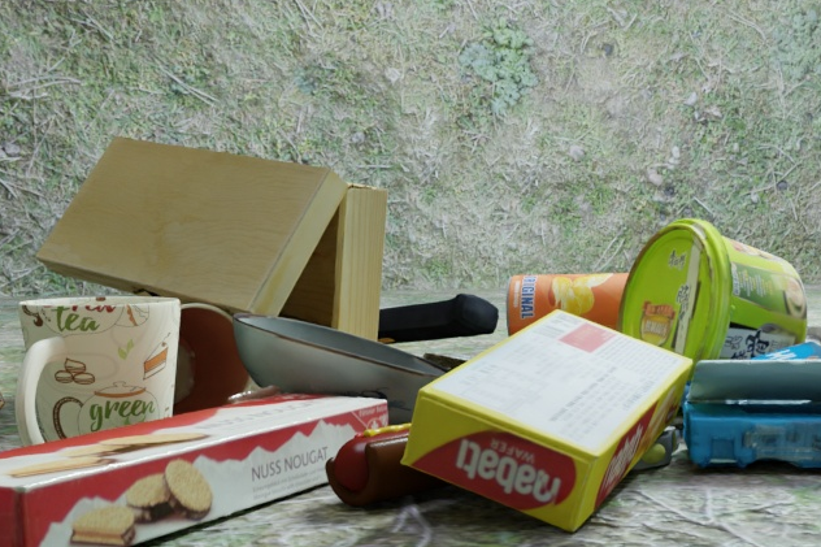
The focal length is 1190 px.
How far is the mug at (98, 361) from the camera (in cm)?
62.8
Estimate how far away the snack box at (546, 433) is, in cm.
62.8
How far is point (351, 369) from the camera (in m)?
0.748
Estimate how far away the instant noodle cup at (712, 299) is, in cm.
92.1
